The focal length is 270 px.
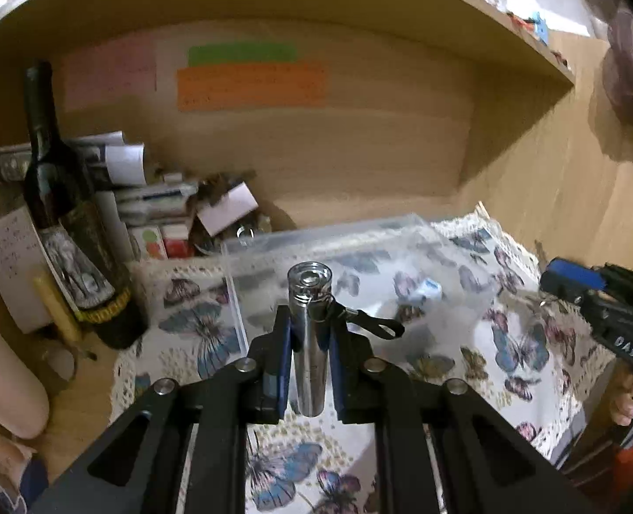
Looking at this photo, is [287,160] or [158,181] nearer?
[158,181]

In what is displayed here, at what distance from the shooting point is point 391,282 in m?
0.352

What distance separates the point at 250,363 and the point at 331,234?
1.007 feet

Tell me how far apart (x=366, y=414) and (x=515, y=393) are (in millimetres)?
266

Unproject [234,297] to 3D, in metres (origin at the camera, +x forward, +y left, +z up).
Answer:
(0.205, 0.065, -0.032)

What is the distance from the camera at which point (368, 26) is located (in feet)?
0.844

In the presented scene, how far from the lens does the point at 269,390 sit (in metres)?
0.071

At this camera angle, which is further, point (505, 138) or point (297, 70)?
point (505, 138)

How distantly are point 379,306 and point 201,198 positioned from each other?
250mm

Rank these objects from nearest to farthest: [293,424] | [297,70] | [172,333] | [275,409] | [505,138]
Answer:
1. [275,409]
2. [293,424]
3. [172,333]
4. [297,70]
5. [505,138]

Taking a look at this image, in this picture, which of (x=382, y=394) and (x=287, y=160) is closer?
(x=382, y=394)

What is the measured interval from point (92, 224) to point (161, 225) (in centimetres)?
8.9

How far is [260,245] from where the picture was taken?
0.300 meters

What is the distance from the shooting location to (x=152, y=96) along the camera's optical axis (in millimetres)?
251

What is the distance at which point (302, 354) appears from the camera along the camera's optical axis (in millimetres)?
109

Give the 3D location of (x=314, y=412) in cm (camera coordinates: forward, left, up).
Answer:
(12.8, 0.1, -8.4)

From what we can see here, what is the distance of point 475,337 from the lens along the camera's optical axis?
26.9cm

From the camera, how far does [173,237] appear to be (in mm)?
269

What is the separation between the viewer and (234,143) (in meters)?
0.330

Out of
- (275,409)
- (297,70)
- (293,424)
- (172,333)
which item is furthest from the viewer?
(297,70)

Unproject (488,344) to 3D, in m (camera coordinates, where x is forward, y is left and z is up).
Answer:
(0.260, -0.203, -0.105)

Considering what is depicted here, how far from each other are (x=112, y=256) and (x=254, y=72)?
27.4 cm

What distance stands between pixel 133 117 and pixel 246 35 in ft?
0.589
